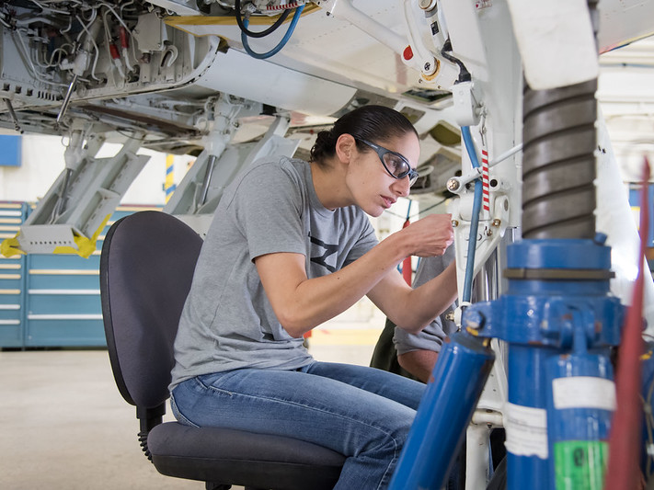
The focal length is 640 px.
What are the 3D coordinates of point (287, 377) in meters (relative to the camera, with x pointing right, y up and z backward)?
(-0.08, -0.26, -1.25)

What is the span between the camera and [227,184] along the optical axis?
3665 mm

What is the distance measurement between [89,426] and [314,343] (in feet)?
12.6

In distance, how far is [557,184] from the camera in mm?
609

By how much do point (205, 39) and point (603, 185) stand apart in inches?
93.9

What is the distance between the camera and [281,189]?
4.40 ft

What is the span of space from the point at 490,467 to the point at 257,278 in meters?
0.60

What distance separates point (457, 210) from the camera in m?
1.11

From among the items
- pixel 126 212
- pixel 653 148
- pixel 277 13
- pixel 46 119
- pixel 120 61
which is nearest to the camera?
pixel 653 148

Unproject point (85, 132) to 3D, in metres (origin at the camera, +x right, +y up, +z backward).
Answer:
(-1.59, 0.74, -4.24)

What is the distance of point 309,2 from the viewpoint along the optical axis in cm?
249

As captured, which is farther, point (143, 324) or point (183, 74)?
point (183, 74)

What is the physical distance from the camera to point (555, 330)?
22.0 inches

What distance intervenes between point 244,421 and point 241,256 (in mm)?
358

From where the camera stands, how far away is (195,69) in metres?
3.12

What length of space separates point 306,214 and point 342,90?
2395 millimetres

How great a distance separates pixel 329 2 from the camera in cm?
217

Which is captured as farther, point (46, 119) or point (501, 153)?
point (46, 119)

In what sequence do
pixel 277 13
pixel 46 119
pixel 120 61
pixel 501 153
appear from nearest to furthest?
pixel 501 153 → pixel 277 13 → pixel 120 61 → pixel 46 119

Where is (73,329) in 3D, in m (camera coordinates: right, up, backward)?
(-2.57, -0.86, -6.55)

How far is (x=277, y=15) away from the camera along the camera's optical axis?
280 centimetres

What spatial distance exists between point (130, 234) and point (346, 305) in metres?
0.59

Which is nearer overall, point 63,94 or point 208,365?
point 208,365
